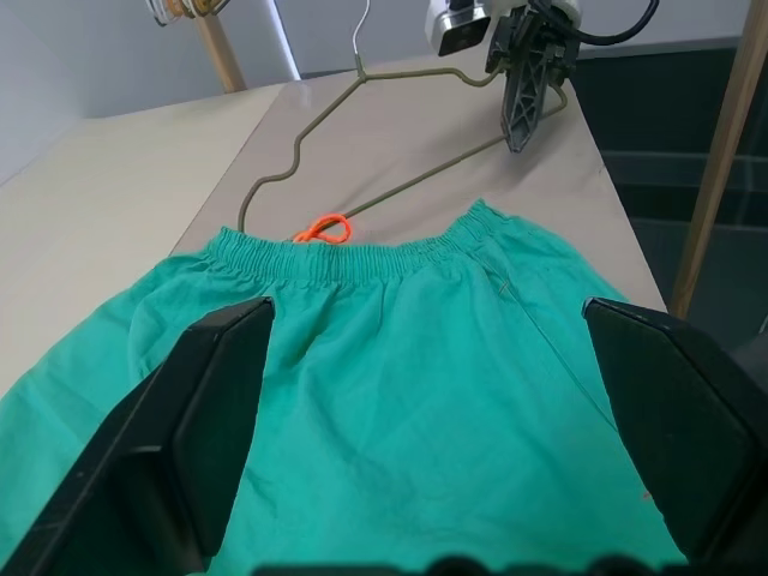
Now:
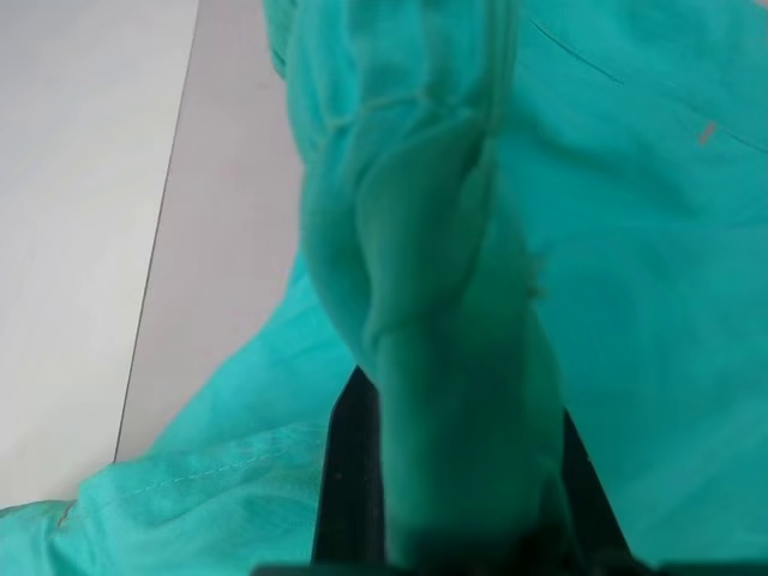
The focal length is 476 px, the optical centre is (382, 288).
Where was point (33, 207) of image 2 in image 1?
[21, 299]
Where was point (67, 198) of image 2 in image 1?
[52, 301]
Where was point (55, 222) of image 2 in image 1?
[32, 318]
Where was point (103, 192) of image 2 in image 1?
[82, 304]
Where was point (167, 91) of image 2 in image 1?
[168, 239]
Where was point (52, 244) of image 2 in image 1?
[19, 335]
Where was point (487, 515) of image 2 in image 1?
out of view
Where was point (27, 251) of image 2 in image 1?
out of view
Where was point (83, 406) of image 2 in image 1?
out of view
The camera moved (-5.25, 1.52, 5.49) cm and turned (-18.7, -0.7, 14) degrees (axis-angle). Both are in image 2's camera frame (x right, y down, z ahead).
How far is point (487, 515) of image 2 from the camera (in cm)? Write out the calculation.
Same point in image 1: out of view, so can't triangulate
Estimated depth ≈ 6.1 cm
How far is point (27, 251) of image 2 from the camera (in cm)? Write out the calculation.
Same point in image 1: out of view, so can't triangulate
Estimated depth ≈ 34.7 cm
